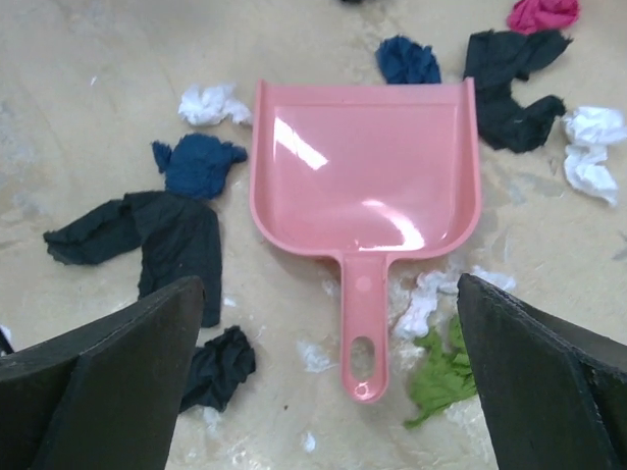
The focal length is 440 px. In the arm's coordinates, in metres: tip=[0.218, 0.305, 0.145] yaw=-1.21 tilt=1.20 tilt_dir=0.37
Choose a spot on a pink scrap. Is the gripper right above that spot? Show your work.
Pink scrap: pixel (546, 10)
Going straight down, the gripper lands at: (335, 355)
Offset right in the image ≈ 0.157 m
Offset up in the image ≈ 0.237 m
Image right, in the arm's axes = (cos(yaw), sin(yaw)) = (cos(-1.21), sin(-1.21)) = (0.353, -0.936)
Image up, in the arm's axes = (-sin(yaw), cos(yaw)) = (0.936, 0.353)
Move = offset right · image right + offset up · image up = 0.157 · (0.353, -0.936) + 0.237 · (0.936, 0.353) = (0.277, -0.063) m
Target = tip + move = (0.218, 0.305) + (0.277, -0.063) = (0.495, 0.242) m
Length of the move = √(0.277² + (-0.063)²) = 0.284 m
Lined up (within 0.02 m)? 0.284 ≥ 0.02, so no
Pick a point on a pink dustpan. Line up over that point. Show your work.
Pink dustpan: pixel (366, 149)
Going straight down, the gripper lands at: (335, 355)
Offset right in the image ≈ 0.022 m
Offset up in the image ≈ 0.135 m
Image right, in the arm's axes = (cos(yaw), sin(yaw)) = (cos(-1.21), sin(-1.21)) = (0.353, -0.936)
Image up, in the arm's axes = (-sin(yaw), cos(yaw)) = (0.936, 0.353)
Move = offset right · image right + offset up · image up = 0.022 · (0.353, -0.936) + 0.135 · (0.936, 0.353) = (0.134, 0.027) m
Target = tip + move = (0.218, 0.305) + (0.134, 0.027) = (0.352, 0.332) m
Length of the move = √(0.134² + 0.027²) = 0.137 m
Lined up already (within 0.02 m)? 0.137 ≥ 0.02, so no
